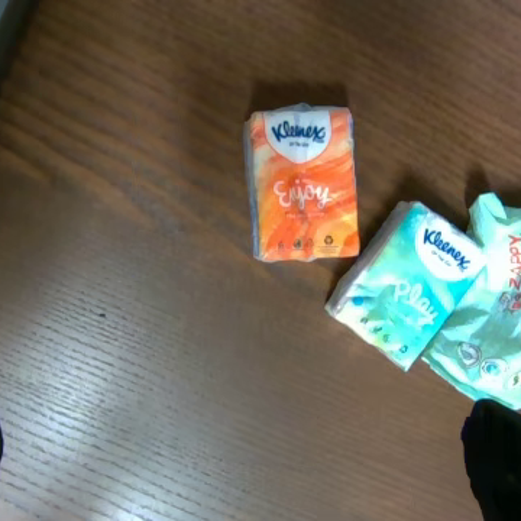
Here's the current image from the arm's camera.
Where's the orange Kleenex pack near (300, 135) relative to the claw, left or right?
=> right
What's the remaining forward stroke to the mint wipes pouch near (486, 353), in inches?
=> 5.1 in
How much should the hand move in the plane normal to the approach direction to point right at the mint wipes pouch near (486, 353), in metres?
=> right: 0.138 m and down: 0.081 m
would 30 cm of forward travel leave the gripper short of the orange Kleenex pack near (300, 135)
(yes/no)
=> no
